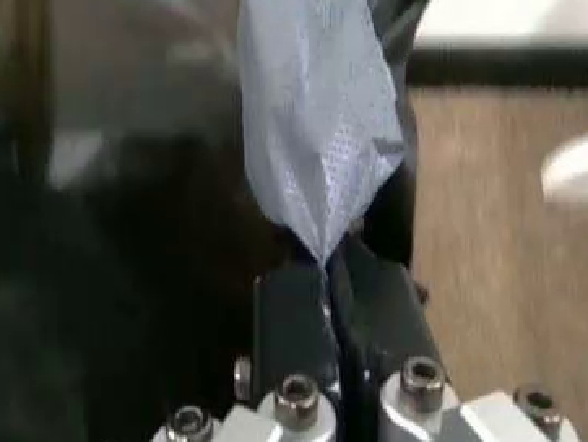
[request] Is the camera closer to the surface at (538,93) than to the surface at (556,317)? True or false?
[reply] false
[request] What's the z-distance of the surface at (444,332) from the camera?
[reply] approx. 0.51 meters
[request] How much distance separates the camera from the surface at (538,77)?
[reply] approx. 0.61 meters
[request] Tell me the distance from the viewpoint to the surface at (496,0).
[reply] approx. 0.55 meters
